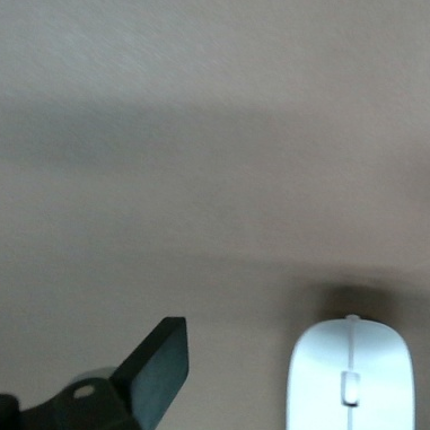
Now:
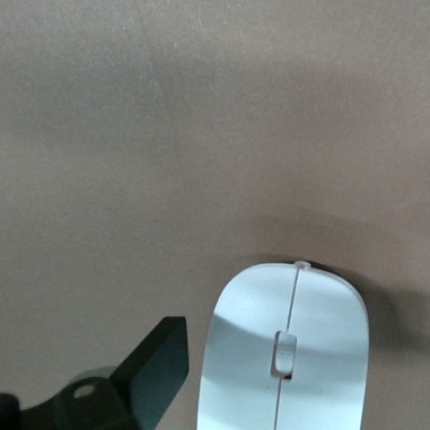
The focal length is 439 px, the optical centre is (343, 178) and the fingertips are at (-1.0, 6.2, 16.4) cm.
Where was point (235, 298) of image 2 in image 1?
[306, 350]
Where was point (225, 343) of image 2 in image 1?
[303, 385]
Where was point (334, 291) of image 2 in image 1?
[381, 336]
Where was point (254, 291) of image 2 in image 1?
[320, 343]
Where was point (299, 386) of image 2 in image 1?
[364, 412]
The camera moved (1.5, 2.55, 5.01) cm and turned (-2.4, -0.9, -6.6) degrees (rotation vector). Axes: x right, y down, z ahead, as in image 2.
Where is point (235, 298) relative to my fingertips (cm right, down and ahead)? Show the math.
Match in image 1: (306, 350)
Lens distortion: small
With the camera's turn undone = (306, 350) rotated by (2.4, 0.9, 6.6) degrees = (295, 324)
Shift in x = 295 - 235 = 60 px
Pixels from centre = 295 - 343 = -48 px
Depth = (focal length * move right - pixels from centre * move ahead) / shift = (439 * 1.5 - (-48) * 5.01) / 60 = (658.5 - (-240.48)) / 60 = 898.98 / 60 = 15.0 cm
Right of the camera = (x - centre x) * depth / focal length = (235 - 343) * 15.0 / 439 = -3.7 cm
Down from the camera = (y - centre y) * depth / focal length = (298 - 178) * 15.0 / 439 = 4.1 cm
Offset = (right, down, depth) - fingertips = (-3.7, 4.1, 15.0) - (-1.0, 6.2, 16.4) = (-2.7, -2.1, -1.4) cm
Between the fingers? no
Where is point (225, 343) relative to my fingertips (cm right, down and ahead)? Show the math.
Match in image 1: (303, 385)
Lens distortion: small
With the camera's turn undone = (303, 385) rotated by (2.4, 0.9, 6.6) degrees = (289, 357)
Shift in x = 289 - 225 = 64 px
Pixels from centre = 289 - 343 = -54 px
Depth = (focal length * move right - pixels from centre * move ahead) / shift = (439 * 1.5 - (-54) * 5.01) / 64 = (658.5 - (-270.54)) / 64 = 929.04 / 64 = 14.5 cm
Right of the camera = (x - centre x) * depth / focal length = (225 - 343) * 14.5 / 439 = -3.9 cm
Down from the camera = (y - centre y) * depth / focal length = (343 - 178) * 14.5 / 439 = 5.4 cm
Offset = (right, down, depth) - fingertips = (-3.9, 5.4, 14.5) - (-1.0, 6.2, 16.4) = (-2.9, -0.8, -1.9) cm
Between the fingers? maybe
